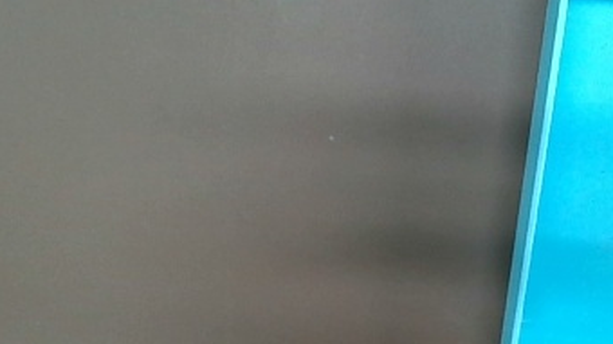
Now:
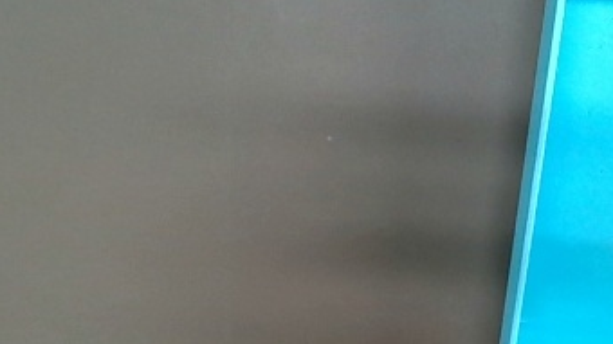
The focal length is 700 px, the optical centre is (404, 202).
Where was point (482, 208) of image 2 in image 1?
[483, 208]
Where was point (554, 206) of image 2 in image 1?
[555, 206]
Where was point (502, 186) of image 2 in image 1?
[503, 187]
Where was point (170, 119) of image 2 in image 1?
[172, 119]
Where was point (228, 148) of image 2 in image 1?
[230, 148]
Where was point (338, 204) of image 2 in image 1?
[339, 204]
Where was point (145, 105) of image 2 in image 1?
[147, 105]
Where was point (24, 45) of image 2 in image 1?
[26, 45]
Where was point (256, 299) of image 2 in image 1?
[258, 299]
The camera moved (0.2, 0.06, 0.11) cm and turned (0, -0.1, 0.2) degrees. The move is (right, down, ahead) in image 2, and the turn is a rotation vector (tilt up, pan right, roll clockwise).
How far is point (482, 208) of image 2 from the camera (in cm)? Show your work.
Match in image 1: (483, 208)
Lens distortion: small
Without the rotation = (483, 208) rotated by (0, 0.1, -0.2) degrees = (484, 208)
Shift in x = 484 - 482 = 2 px, too small to triangulate
Depth by eye ~ 54.6 cm
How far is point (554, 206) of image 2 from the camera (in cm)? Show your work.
Match in image 1: (555, 206)
Lens distortion: small
Without the rotation = (555, 206) rotated by (0, 0.1, -0.2) degrees = (556, 205)
Shift in x = 556 - 554 = 2 px, too small to triangulate
Depth by eye ~ 54.5 cm
